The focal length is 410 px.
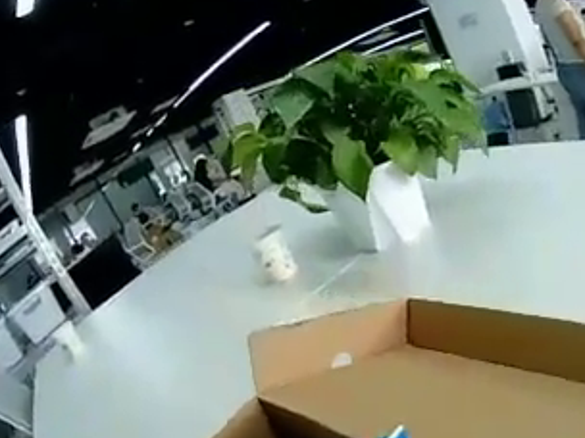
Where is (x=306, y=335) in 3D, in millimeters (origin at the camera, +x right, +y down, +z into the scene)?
(10, 78, 266)

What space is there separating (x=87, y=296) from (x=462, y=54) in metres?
5.04

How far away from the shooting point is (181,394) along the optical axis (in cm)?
46.8

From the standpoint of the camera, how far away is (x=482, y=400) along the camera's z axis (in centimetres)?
19.3

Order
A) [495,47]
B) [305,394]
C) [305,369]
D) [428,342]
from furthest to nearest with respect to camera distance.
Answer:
1. [495,47]
2. [428,342]
3. [305,369]
4. [305,394]

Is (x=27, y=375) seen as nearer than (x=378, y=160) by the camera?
No

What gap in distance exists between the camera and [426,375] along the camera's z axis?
241 millimetres

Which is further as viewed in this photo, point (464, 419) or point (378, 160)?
point (378, 160)

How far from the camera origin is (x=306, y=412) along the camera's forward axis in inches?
7.77

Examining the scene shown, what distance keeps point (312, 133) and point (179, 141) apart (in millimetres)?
6285

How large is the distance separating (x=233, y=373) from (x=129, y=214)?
6108 millimetres

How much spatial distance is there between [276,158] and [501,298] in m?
0.34

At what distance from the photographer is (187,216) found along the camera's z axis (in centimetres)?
617.4

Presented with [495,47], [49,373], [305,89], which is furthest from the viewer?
[495,47]

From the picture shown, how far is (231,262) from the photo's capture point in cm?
95.8

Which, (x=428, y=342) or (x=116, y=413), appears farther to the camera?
(x=116, y=413)

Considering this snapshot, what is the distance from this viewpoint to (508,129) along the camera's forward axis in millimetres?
3631

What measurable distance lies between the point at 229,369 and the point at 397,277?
0.24m

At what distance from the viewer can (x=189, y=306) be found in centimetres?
80.0

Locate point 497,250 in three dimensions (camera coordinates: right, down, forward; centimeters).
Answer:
(24.7, 2.8, 45.3)

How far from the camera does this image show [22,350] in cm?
175.0

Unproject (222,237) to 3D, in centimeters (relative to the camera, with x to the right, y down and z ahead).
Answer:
(-23.0, 5.4, 133.1)

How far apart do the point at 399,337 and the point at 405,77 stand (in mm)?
370
